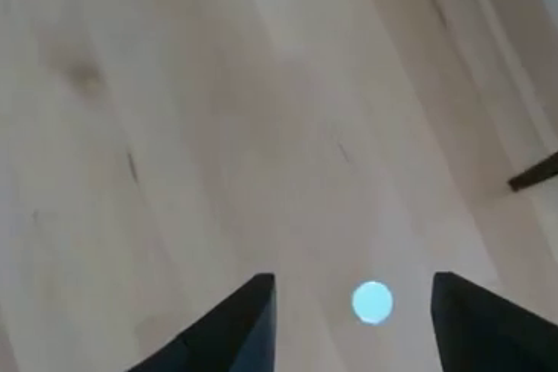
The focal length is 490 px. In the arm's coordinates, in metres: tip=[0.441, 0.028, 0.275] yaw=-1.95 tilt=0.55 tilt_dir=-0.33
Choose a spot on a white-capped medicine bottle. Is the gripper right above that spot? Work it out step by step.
White-capped medicine bottle: pixel (371, 304)
Going straight down, the gripper lands at: (326, 307)
Error right in the picture ≈ 0.028 m
Error up in the picture ≈ 0.002 m
Picture right, in the arm's axes = (cos(yaw), sin(yaw)) = (cos(-1.95), sin(-1.95)) = (-0.370, -0.929)
Picture up, in the arm's axes = (-sin(yaw), cos(yaw)) = (0.929, -0.370)
Move = error right × picture right + error up × picture up = 0.028 × (-0.370, -0.929) + 0.002 × (0.929, -0.370) = (-0.009, -0.027) m
Target = tip + move = (0.441, 0.028) + (-0.009, -0.027) = (0.432, 0.001) m
Length of the move = √((-0.009)² + (-0.027)²) = 0.028 m
Lined up (within 0.02 m)? 0.028 ≥ 0.02, so no
